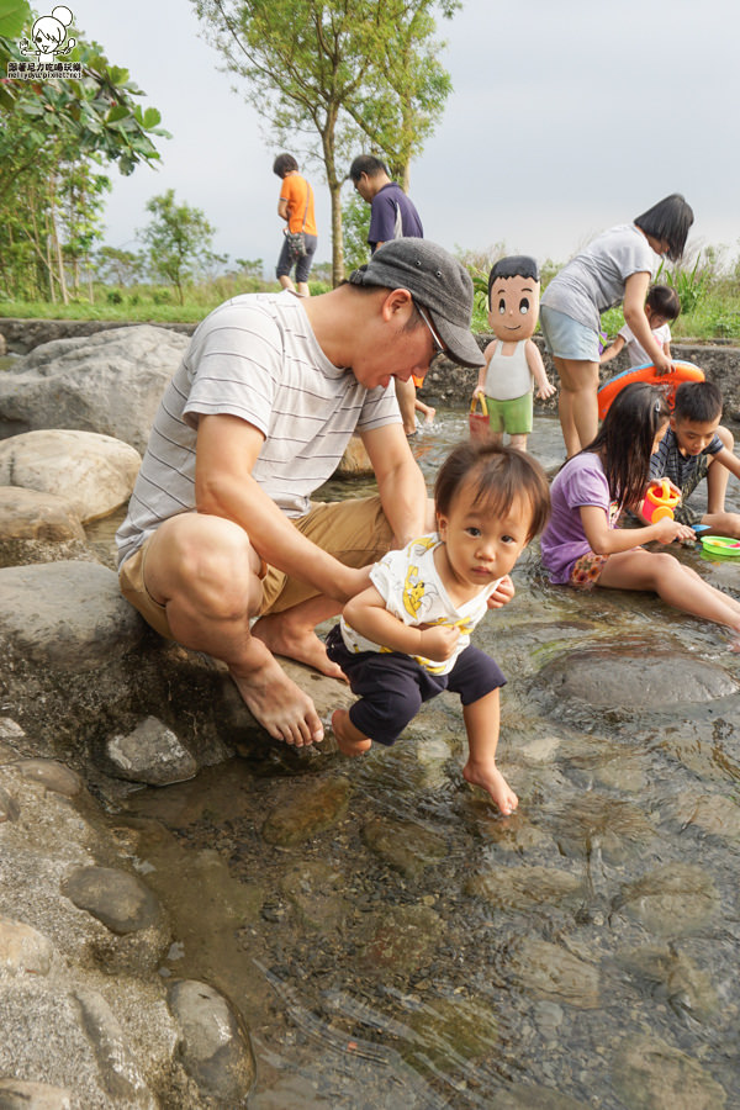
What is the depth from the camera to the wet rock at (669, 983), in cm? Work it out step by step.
Opposite edges: (628, 945), (713, 1015)
Real size across the line of sight: about 20.2 cm
Size in pixels = sqrt((713 - 628)^2 + (1015 - 945)^2) = 110 px
Focal length: about 810 px
Distance = focal length * real size / size in pixels = 810 * 20.2 / 110 = 148.7 cm
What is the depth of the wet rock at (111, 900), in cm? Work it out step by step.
Opposite edges: (74, 870), (151, 924)
Real size across the line of sight: about 17.7 cm
Size in pixels = sqrt((151 - 74)^2 + (924 - 870)^2) = 94 px
Distance = focal length * real size / size in pixels = 810 * 17.7 / 94 = 152.5 cm
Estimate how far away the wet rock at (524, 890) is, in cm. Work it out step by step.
Opposite edges: (467, 887), (581, 887)
Real size across the line of sight: about 24.2 cm
Size in pixels = 581 - 467 = 114 px
Distance = focal length * real size / size in pixels = 810 * 24.2 / 114 = 171.9 cm
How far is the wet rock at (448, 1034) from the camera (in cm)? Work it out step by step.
Opposite edges: (408, 1024), (498, 1024)
Real size across the line of sight: about 15.2 cm
Size in pixels = 498 - 408 = 90 px
Distance = focal length * real size / size in pixels = 810 * 15.2 / 90 = 136.8 cm
